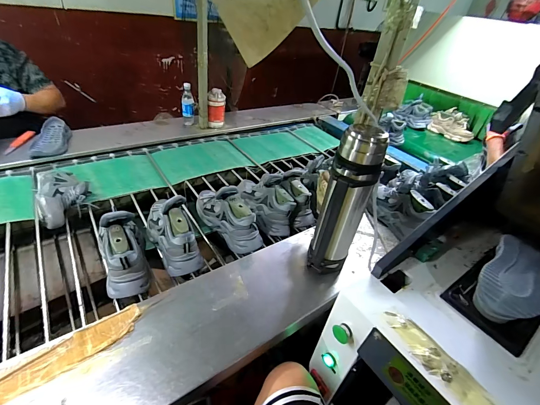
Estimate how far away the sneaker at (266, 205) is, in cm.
98.5
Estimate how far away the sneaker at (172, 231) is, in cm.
80.1
